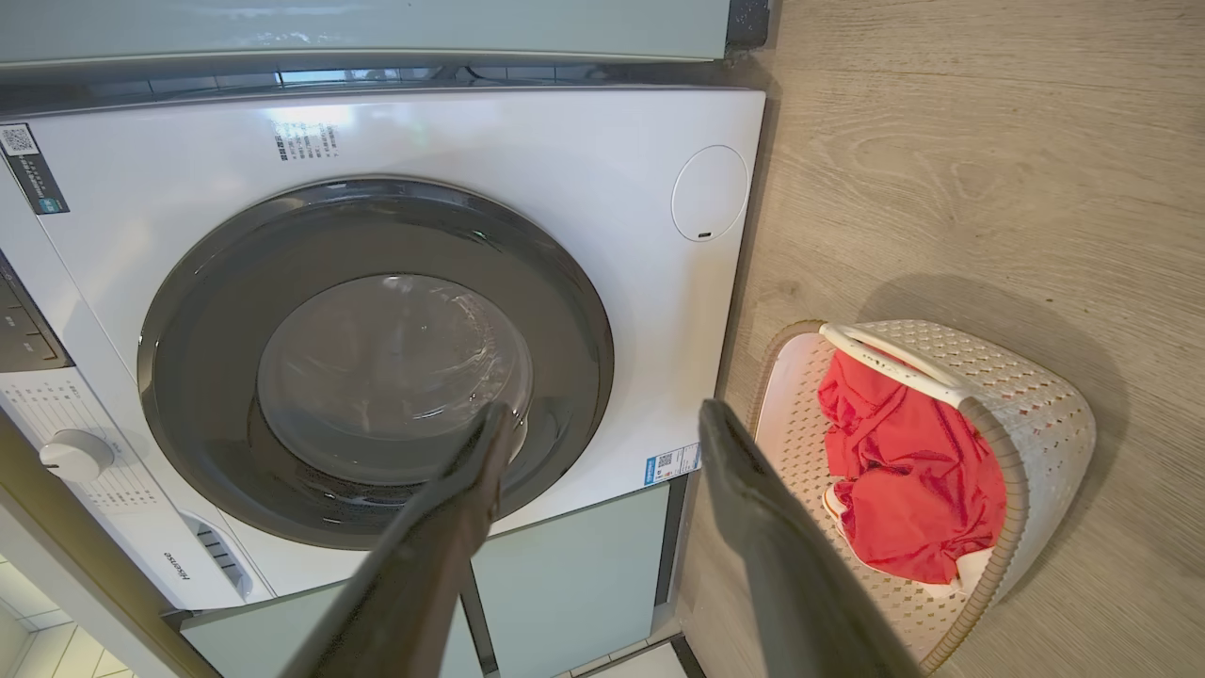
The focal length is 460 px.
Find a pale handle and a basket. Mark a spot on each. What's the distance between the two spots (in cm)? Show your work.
Pale handle: at (943, 384), depth ≈ 28.9 cm
Basket: at (1022, 406), depth ≈ 28.9 cm
Offset across the image ≈ 5.7 cm
Depth offset = 28.9 - 28.9 = 0.0 cm
Total distance = √(offset across the image² + depth offset²) = √(5.7² + 0.0²) = 5.7 cm
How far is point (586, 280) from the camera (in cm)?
52.6
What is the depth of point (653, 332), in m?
0.644
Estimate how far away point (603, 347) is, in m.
0.578
